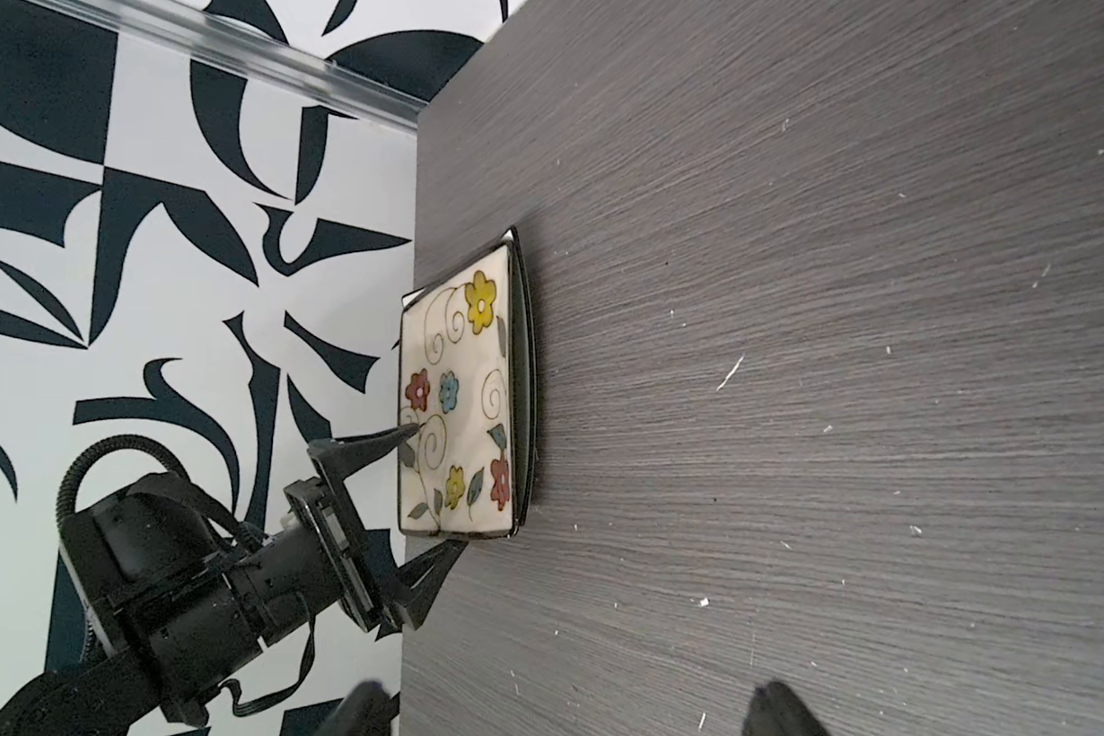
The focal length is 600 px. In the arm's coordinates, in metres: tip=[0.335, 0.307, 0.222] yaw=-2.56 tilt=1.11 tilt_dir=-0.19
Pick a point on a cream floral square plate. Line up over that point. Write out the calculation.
Cream floral square plate: at (464, 474)
Where the gripper would land: (566, 711)
Offset right in the picture ≈ -0.380 m
Offset up in the picture ≈ 0.051 m
Picture right, in the arm's axes = (cos(yaw), sin(yaw)) = (cos(-2.56), sin(-2.56)) = (-0.836, -0.549)
Picture up, in the arm's axes = (-sin(yaw), cos(yaw)) = (0.549, -0.836)
Move = offset right × picture right + offset up × picture up = -0.380 × (-0.836, -0.549) + 0.051 × (0.549, -0.836) = (0.346, 0.166) m
New position = tip + move = (0.335, 0.307) + (0.346, 0.166) = (0.681, 0.473) m
Distance to move = √(0.346² + 0.166²) = 0.384 m
Lined up before moving (within 0.02 m)? 0.384 ≥ 0.02, so no
